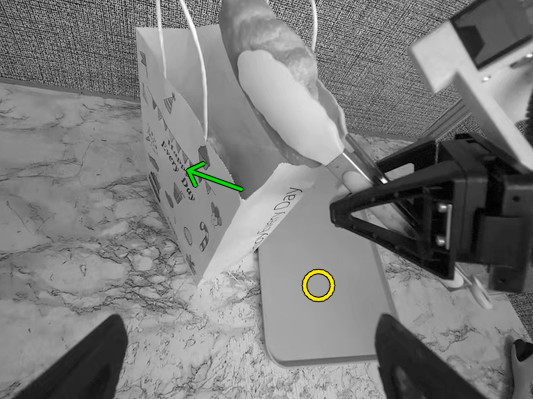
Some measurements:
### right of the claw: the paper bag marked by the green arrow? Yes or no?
no

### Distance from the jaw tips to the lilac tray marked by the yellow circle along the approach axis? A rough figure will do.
28 cm

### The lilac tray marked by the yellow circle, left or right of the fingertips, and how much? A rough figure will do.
13 cm to the right

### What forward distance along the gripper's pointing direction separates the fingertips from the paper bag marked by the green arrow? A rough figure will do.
19 cm

